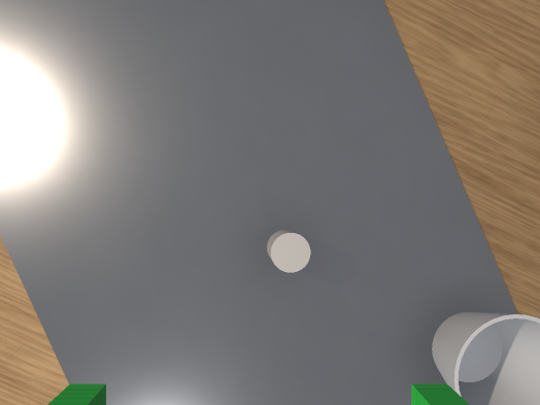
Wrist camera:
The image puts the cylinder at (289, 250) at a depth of 14.9 inches.
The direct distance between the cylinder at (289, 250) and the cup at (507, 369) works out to 8.7 inches.
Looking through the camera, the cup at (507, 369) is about 16.9 inches away.
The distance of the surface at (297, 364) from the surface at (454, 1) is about 13.6 inches.
